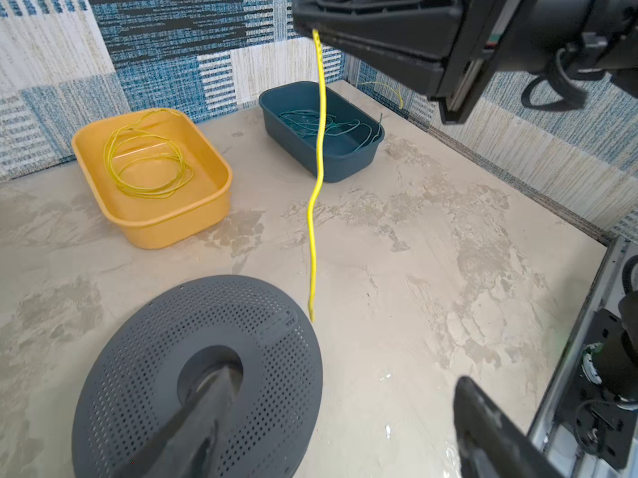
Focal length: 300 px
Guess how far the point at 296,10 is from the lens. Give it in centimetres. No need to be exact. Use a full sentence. The point at 296,10 appears at a camera distance of 14 centimetres.
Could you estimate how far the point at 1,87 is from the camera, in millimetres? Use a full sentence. The range from the camera to the point at 1,87 is 455 millimetres.
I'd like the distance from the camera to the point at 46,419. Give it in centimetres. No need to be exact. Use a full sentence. In this image, the depth of the point at 46,419 is roughly 32 centimetres.
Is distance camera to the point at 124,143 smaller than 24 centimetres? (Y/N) N.
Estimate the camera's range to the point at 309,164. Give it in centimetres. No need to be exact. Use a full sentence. The point at 309,164 appears at a camera distance of 55 centimetres.
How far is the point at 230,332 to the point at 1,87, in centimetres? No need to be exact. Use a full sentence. The direct distance between the point at 230,332 and the point at 1,87 works out to 49 centimetres.
